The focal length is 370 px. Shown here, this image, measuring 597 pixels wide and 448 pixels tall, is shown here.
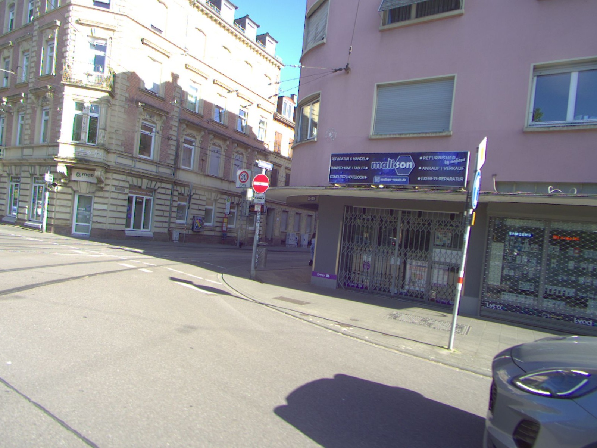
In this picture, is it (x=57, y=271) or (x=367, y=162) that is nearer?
(x=57, y=271)

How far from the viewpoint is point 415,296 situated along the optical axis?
10.5 meters

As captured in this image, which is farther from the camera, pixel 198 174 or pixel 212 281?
pixel 198 174

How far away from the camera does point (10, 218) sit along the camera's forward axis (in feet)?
74.6

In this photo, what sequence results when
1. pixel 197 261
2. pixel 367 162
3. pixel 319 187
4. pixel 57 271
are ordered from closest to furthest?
pixel 57 271
pixel 367 162
pixel 319 187
pixel 197 261

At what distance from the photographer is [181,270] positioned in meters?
11.4

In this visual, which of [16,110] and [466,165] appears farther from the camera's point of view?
[16,110]

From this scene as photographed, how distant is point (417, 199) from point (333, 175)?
237 centimetres

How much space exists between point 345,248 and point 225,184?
18835 millimetres

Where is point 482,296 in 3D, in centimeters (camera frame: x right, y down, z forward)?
(462, 176, 940)

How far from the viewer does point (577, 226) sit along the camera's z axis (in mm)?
8707

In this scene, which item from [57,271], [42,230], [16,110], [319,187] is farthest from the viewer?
[16,110]

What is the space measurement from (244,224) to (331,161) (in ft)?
65.0

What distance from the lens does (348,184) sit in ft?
33.2

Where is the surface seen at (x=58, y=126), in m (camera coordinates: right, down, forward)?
(-13.34, -5.19, 20.07)

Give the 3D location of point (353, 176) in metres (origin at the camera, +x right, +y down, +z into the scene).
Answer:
(1.48, -1.23, 10.01)

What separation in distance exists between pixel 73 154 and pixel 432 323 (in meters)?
19.3

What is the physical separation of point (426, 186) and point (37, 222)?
71.9 feet

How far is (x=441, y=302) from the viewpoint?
1022 cm

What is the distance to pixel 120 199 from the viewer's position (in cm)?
2101

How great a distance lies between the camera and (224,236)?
2829cm

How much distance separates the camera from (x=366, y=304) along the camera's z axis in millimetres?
9554

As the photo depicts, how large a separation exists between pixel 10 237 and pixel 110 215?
5.61m
